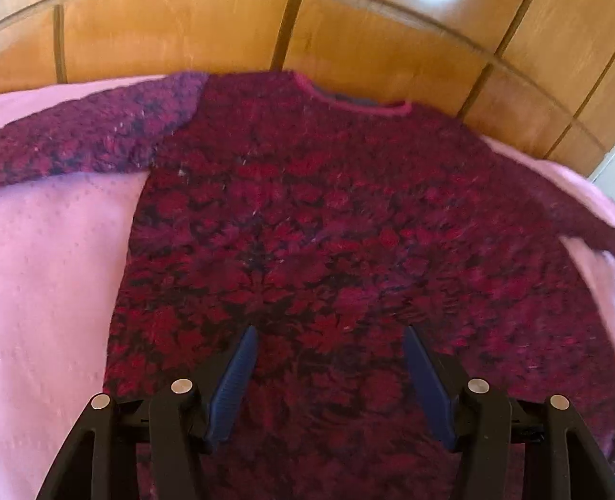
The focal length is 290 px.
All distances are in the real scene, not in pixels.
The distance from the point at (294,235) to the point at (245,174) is 56 mm.
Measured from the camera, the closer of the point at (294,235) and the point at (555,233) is the point at (294,235).
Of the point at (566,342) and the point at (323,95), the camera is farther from the point at (323,95).
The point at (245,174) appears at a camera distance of 180 mm.
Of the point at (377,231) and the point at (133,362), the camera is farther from the point at (377,231).
